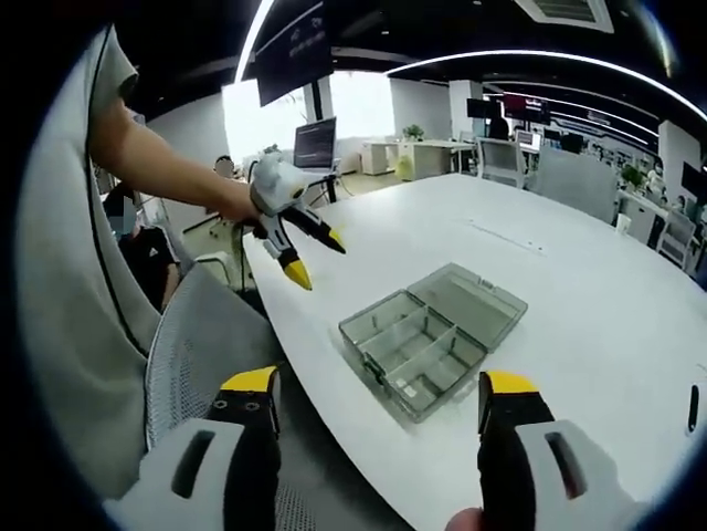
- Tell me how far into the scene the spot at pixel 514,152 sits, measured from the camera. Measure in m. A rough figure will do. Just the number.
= 1.69
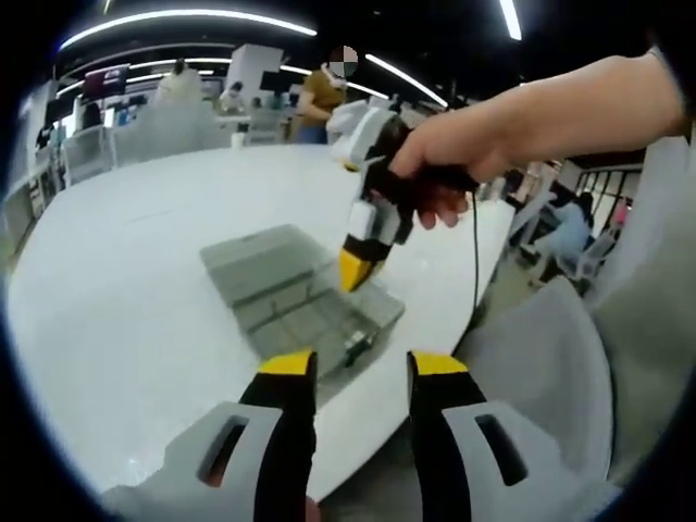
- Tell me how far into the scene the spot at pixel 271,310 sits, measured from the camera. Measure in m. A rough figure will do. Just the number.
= 0.26
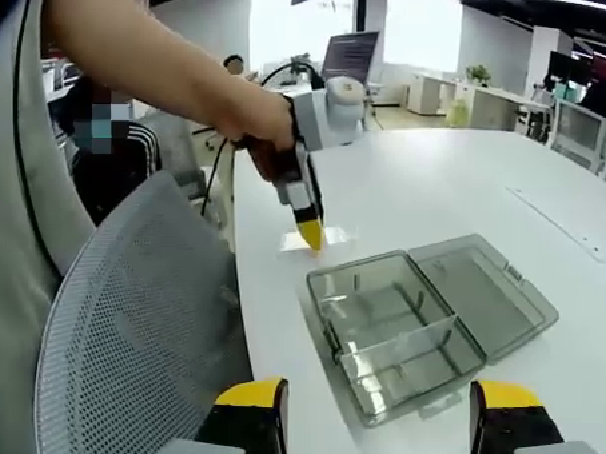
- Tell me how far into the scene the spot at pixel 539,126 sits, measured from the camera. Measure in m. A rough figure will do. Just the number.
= 2.65
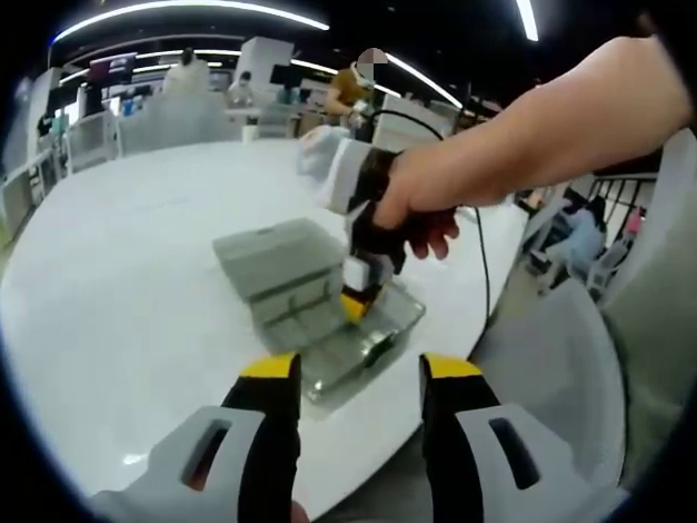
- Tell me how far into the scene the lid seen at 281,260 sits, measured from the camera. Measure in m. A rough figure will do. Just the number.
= 0.30
